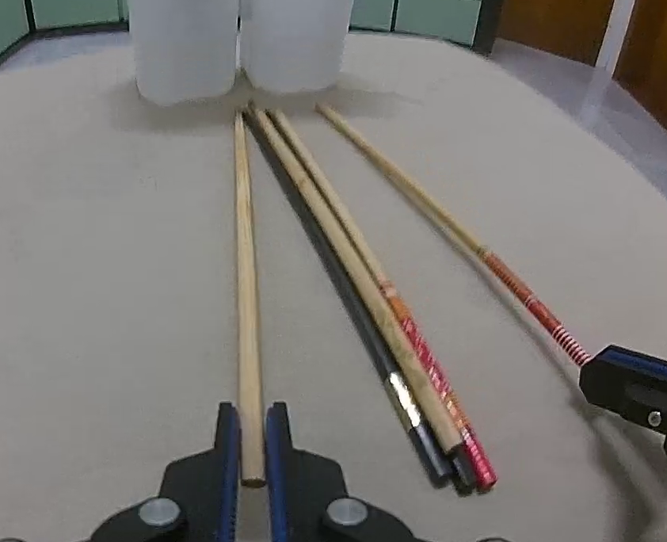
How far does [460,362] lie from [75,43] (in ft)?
6.625

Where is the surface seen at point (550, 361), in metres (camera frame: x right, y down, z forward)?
(0.088, 0.034, 0.181)

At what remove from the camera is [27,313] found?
6.31 inches

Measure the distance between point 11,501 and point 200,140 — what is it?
0.204 metres

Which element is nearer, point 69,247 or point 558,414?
point 558,414

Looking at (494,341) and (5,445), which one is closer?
(5,445)

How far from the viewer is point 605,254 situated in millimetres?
239

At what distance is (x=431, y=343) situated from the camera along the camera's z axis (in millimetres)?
179

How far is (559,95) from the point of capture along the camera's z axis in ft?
5.762

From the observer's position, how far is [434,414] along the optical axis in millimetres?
149

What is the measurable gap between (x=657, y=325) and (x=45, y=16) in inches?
88.81

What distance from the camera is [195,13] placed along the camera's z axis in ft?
0.761

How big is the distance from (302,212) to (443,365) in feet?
0.309

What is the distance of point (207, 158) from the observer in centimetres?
24.5

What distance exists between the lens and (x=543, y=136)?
0.328 metres

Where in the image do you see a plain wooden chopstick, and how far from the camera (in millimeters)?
(245, 258), 183 millimeters

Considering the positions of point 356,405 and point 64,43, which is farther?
point 64,43

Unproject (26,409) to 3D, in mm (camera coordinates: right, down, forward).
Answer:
(-100, 45, 133)
